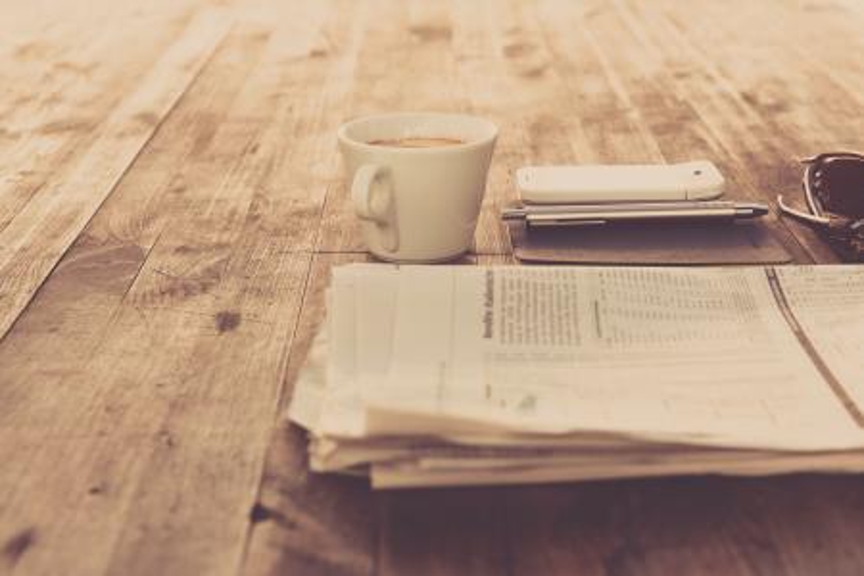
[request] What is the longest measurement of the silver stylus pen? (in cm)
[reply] 14.3 centimetres
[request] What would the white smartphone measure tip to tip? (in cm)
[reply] 11.3 centimetres
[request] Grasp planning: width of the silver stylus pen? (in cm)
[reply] 1.0 centimetres
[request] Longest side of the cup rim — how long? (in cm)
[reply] 8.4 centimetres
